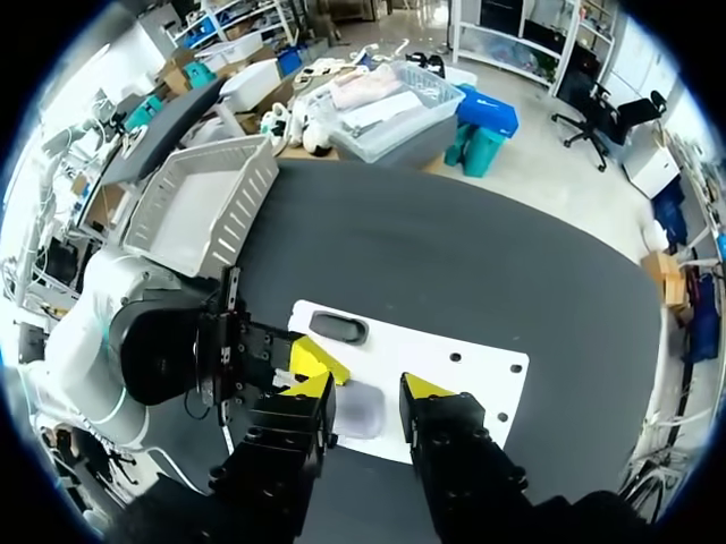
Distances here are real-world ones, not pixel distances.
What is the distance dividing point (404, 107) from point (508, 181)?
995 mm

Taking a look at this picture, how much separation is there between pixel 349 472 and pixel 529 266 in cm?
35.5

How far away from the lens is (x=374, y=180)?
0.335 metres

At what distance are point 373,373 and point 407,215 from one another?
20.7 centimetres

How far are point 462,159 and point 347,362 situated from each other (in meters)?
1.313

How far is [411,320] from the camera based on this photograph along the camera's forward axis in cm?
27.5

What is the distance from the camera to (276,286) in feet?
1.014

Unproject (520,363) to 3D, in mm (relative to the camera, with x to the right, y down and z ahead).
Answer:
(182, 95, 234)

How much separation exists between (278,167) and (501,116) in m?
1.053

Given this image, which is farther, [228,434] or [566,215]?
[566,215]

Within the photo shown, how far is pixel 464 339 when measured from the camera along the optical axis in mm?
260

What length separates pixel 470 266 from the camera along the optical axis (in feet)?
0.926

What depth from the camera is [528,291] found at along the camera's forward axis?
0.263m

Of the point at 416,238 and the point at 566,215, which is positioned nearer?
the point at 416,238

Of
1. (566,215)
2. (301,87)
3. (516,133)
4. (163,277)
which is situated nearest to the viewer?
(163,277)

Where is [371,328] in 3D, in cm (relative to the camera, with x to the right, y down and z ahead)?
(0.4, 5.0, 27.0)

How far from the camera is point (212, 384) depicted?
138 millimetres

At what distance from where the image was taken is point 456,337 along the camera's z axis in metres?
0.262

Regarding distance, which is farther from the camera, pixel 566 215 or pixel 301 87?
pixel 566 215

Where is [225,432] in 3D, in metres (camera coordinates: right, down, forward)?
(-0.210, 0.217, 0.255)

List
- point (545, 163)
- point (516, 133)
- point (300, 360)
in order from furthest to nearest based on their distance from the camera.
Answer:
point (516, 133), point (545, 163), point (300, 360)

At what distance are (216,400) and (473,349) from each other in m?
0.259

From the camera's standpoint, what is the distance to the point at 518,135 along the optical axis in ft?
4.161
